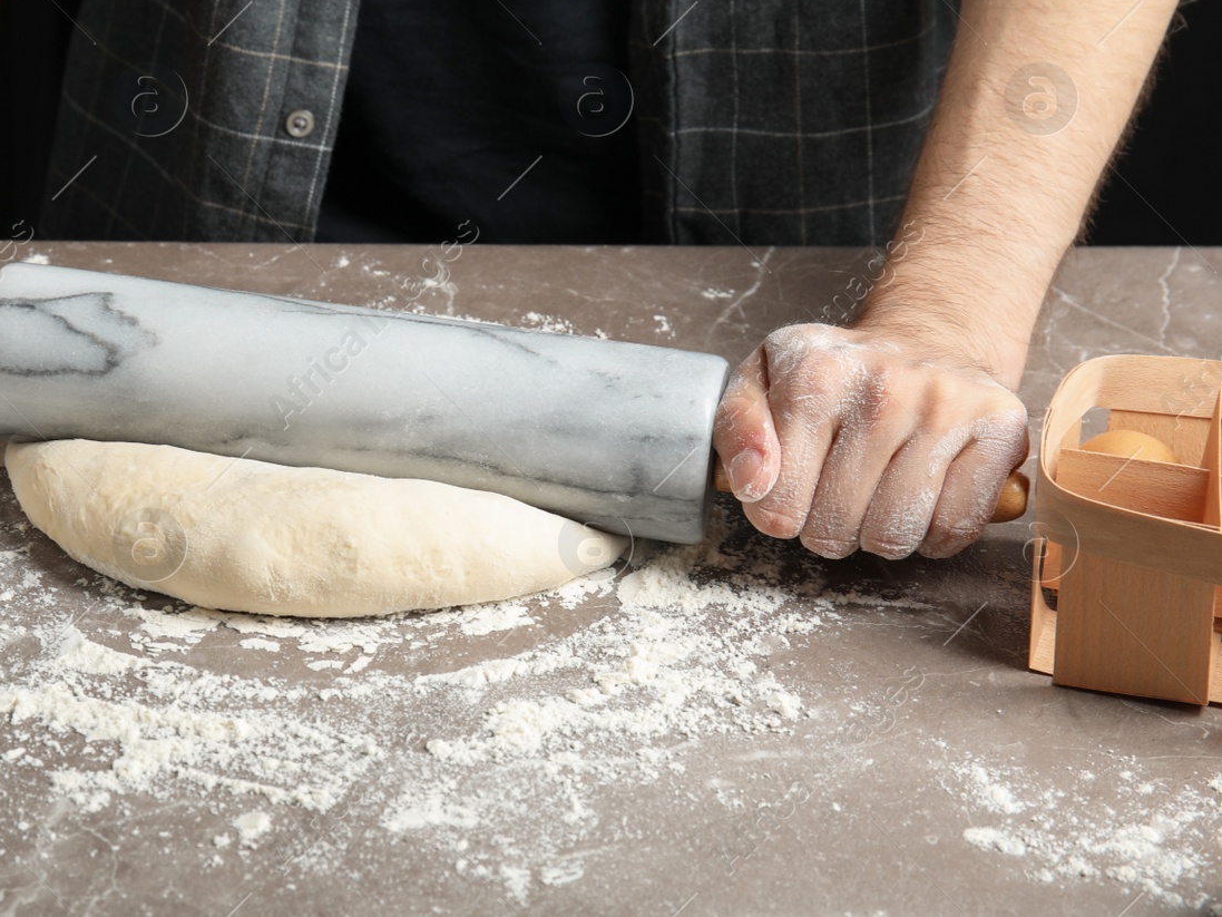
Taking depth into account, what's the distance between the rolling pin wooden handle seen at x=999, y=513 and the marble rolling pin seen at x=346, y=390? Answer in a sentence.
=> The distance from the rolling pin wooden handle seen at x=999, y=513 to the marble rolling pin seen at x=346, y=390 is 8.9 in.
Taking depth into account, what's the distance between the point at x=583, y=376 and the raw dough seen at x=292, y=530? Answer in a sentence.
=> The distance from the point at x=583, y=376 to the raw dough seen at x=292, y=530 is 4.5 in.
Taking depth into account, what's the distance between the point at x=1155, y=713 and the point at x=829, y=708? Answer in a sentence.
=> The distance from the point at x=1155, y=713 to the point at x=829, y=708 is 4.1 in.
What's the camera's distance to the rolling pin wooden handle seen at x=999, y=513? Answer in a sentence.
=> The distance from the camera to the rolling pin wooden handle seen at x=999, y=513 is 27.8 in.
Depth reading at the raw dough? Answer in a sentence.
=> The raw dough lies at roughly 27.4 in from the camera.
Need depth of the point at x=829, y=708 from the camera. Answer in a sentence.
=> From the lens, the point at x=829, y=708 is about 26.0 in away.
